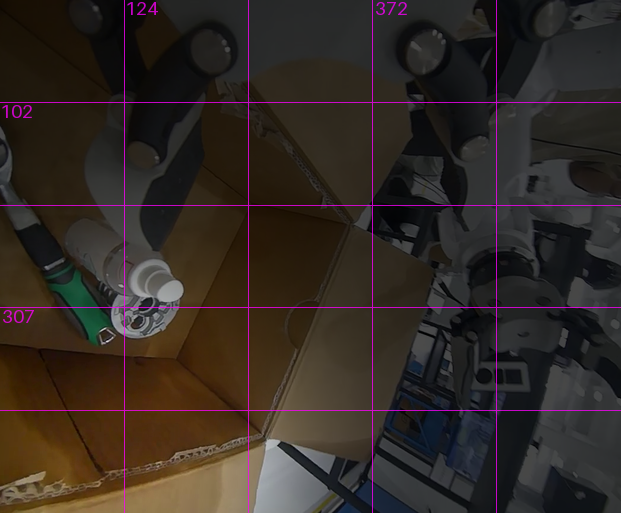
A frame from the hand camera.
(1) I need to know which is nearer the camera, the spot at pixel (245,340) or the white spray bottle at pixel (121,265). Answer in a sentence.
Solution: I'd say the white spray bottle at pixel (121,265).
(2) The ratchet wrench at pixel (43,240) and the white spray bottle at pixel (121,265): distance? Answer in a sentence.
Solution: They're about 3.4 in apart.
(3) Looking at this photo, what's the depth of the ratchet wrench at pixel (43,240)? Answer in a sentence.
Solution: Its depth is about 7.9 in.
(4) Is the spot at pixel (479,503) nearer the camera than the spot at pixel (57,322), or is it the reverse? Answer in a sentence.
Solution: That's the spot at pixel (57,322).
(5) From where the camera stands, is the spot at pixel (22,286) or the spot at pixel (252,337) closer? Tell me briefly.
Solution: The spot at pixel (22,286), I think.
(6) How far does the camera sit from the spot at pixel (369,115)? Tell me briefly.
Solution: Somewhere near 9.6 in.
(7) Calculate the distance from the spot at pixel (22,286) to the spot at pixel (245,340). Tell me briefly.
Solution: About 7.9 in.
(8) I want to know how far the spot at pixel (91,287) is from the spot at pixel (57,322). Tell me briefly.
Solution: ~1.8 in
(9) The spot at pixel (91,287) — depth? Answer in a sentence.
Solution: It's roughly 9.3 in from the lens.
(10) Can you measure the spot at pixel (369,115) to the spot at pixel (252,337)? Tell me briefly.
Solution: Looks like 9.6 in.
